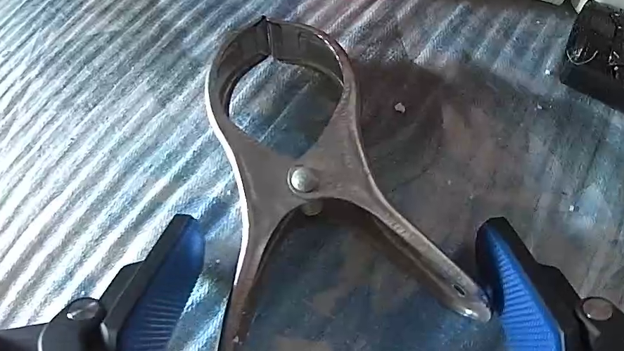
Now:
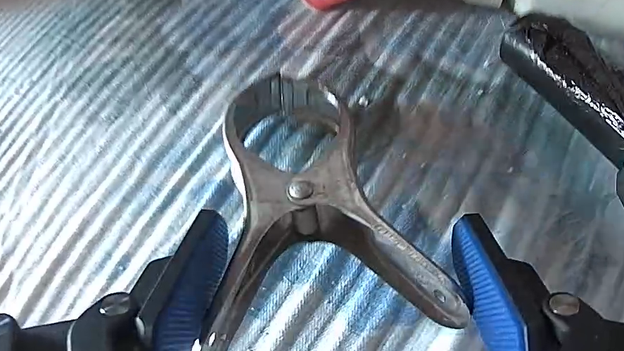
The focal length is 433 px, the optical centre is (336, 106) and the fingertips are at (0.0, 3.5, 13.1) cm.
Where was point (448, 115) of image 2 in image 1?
[502, 133]
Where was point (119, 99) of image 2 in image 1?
[100, 82]
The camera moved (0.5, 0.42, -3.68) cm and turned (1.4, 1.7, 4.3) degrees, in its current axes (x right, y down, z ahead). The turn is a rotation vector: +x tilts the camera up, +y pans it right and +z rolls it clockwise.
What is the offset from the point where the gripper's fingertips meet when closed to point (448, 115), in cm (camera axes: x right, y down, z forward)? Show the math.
Match in image 1: (502, 133)
Lens distortion: too large to triangulate
Estimated depth ≈ 17.4 cm
Right of the camera = (x - centre x) × depth / focal length = (448 - 336) × 17.4 / 433 = 4.5 cm
Down from the camera = (y - centre y) × depth / focal length = (115 - 106) × 17.4 / 433 = 0.4 cm
From the fingertips = (right, down, depth) - fingertips = (4.5, 0.4, 17.4) - (0.0, 3.5, 13.1) = (4.5, -3.1, 4.3) cm
Between the fingers? no
